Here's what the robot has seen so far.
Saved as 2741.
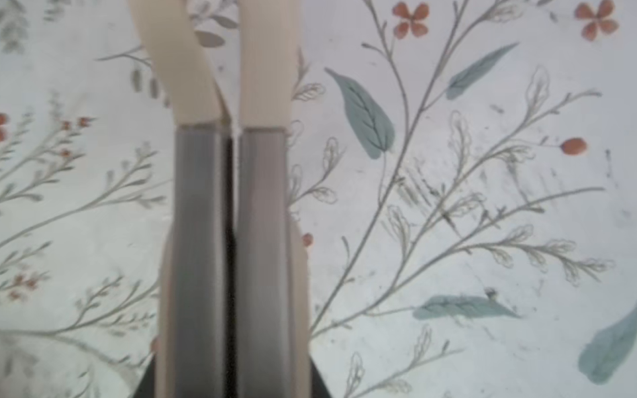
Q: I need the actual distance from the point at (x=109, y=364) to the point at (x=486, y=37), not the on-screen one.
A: 7 in
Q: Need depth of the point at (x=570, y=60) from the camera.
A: 7 in
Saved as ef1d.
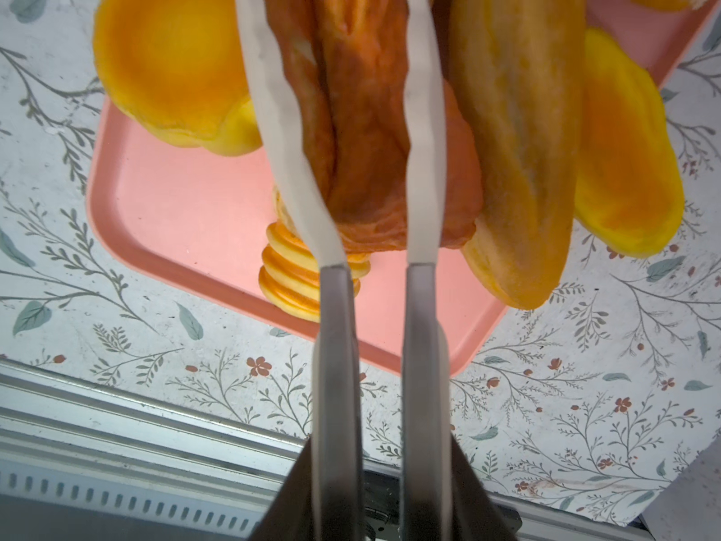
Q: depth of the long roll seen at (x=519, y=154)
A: 5 in
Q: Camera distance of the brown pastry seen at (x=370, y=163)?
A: 4 in
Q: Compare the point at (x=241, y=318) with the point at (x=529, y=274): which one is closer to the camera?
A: The point at (x=529, y=274)
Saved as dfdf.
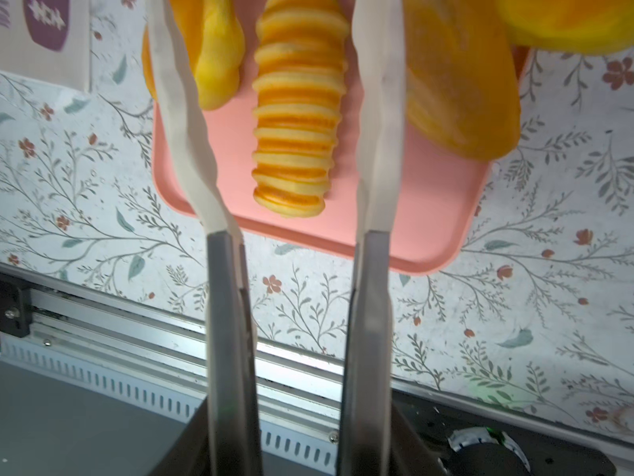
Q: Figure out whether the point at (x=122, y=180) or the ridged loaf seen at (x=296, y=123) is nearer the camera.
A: The ridged loaf seen at (x=296, y=123)
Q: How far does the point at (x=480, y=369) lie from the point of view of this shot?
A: 10 in
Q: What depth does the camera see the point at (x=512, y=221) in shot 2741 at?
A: 7 in
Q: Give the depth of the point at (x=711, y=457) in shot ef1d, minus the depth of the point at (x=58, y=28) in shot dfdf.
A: 4 in
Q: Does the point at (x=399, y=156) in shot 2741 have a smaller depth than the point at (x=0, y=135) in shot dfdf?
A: Yes
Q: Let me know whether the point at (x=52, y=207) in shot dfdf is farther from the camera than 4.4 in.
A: Yes
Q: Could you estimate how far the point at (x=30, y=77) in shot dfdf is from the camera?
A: 9 in
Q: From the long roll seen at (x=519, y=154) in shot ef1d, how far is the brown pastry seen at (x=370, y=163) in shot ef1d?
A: 3 in
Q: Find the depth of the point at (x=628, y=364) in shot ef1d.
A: 10 in
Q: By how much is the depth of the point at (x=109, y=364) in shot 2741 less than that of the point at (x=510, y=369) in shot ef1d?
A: 3 in
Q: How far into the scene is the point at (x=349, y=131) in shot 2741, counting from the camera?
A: 7 in
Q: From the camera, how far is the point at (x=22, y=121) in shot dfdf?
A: 10 in
